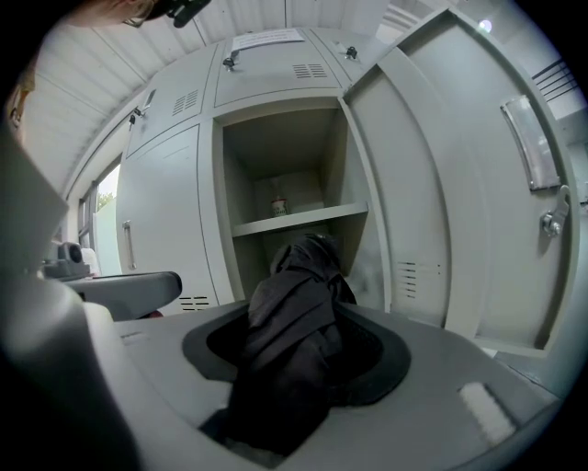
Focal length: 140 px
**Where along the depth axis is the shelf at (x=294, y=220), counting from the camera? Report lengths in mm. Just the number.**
248

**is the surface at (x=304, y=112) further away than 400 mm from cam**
No

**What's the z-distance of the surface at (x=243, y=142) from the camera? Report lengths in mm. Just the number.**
297

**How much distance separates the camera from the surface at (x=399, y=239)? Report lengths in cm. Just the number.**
18.1

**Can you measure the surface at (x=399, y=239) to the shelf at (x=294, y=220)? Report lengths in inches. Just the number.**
6.9

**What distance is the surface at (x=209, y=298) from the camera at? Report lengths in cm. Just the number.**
19.4

